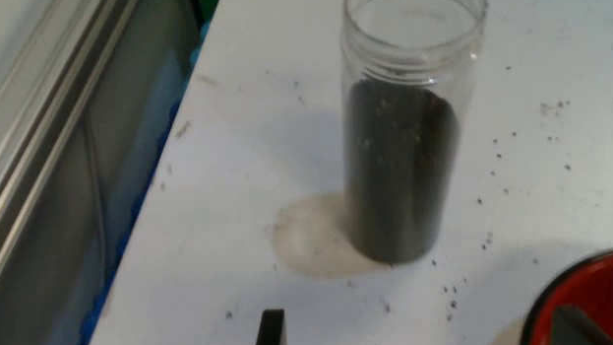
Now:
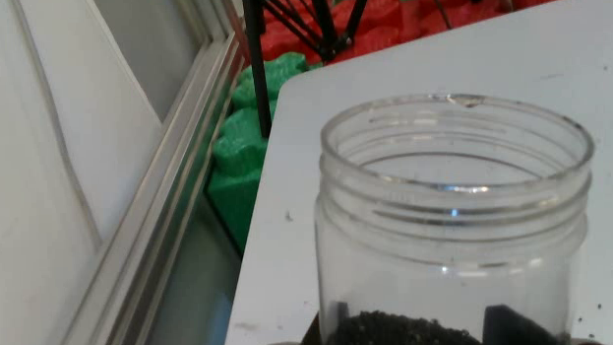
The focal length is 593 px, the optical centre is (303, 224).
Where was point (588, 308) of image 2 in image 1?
[505, 133]
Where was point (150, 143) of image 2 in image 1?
out of view
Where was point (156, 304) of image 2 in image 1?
[116, 40]
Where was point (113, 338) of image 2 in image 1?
[73, 61]
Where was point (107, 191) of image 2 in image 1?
out of view
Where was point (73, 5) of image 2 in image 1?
out of view
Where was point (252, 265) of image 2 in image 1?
[222, 25]
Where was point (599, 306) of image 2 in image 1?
[514, 134]
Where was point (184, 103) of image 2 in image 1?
out of view
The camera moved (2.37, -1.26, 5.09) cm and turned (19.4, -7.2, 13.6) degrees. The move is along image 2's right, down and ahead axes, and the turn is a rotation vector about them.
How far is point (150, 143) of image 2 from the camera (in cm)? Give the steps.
Match in image 1: out of view, so can't triangulate
Estimated depth ≈ 82.0 cm
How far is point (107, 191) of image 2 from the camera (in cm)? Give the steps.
Match in image 1: out of view, so can't triangulate
Estimated depth ≈ 71.0 cm
